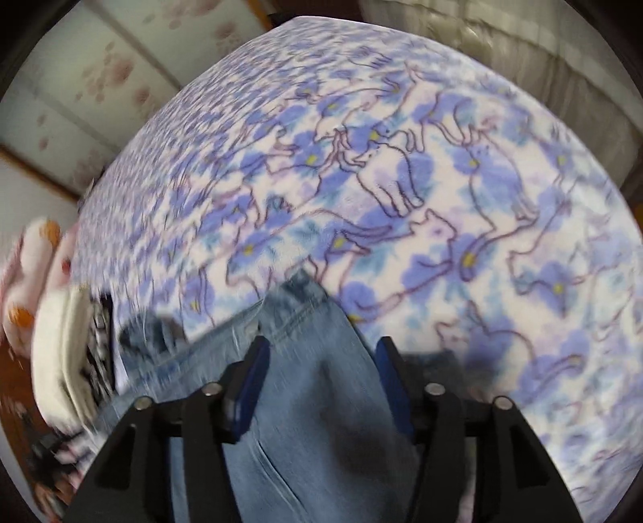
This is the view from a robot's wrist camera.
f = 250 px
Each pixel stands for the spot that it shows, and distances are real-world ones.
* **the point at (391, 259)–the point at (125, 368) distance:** 36.2cm
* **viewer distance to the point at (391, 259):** 19.7cm
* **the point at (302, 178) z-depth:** 25.8cm
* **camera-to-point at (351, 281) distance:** 20.6cm
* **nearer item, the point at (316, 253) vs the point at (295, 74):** the point at (316, 253)
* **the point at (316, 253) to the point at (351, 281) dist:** 4.4cm
